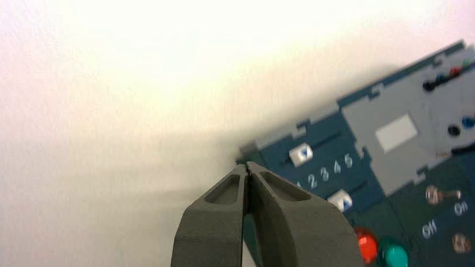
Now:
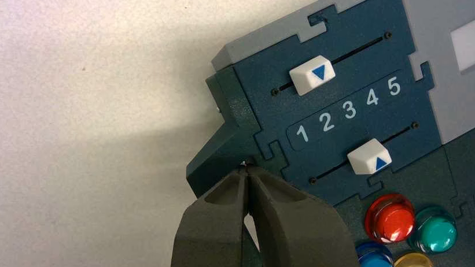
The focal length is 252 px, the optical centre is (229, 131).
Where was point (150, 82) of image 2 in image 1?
[202, 162]
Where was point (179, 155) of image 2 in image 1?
hidden
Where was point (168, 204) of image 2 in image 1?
hidden
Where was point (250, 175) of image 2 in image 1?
on the gripper
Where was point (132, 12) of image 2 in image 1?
[197, 121]
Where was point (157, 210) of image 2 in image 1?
hidden
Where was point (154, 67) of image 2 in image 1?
[206, 153]
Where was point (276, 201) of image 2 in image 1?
on the gripper
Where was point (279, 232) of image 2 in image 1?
on the gripper
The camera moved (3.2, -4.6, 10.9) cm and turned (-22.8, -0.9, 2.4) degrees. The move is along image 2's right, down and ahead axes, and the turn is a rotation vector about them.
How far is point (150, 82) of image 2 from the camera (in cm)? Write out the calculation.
Same point in image 1: (202, 162)
Lens distortion: small
Corrected for the turn = (202, 162) rotated by (22.8, 0.9, -2.4) degrees = (204, 61)
Parallax in x = 204 − 150 = 54 px
Pixels from centre = 204 − 229 = -25 px
Depth = (focal length × move right − pixels from centre × move ahead) / parallax = (252 × 3.2 − (-25) × 10.9) / 54 = (806.4 − (-272.5)) / 54 = 1078.9 / 54 = 20.0 cm
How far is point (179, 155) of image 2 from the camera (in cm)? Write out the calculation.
Same point in image 1: hidden, so can't triangulate
Depth by eye ≈ 20.9 cm
